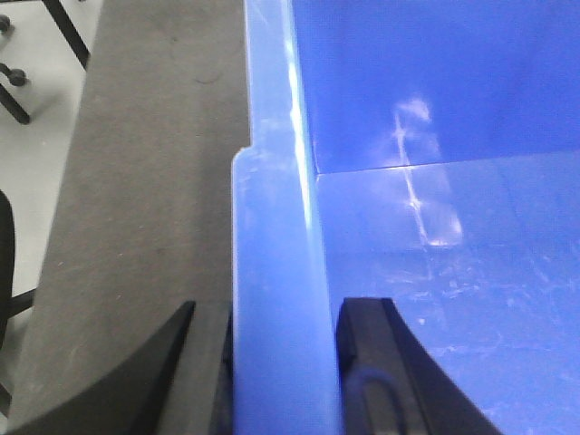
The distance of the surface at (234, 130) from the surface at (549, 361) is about 37 cm.
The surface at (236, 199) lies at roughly 11 cm from the camera.
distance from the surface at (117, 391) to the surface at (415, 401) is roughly 5 cm
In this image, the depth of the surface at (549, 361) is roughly 25 cm.
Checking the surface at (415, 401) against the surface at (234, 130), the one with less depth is the surface at (415, 401).
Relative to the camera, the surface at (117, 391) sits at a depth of 7 cm.
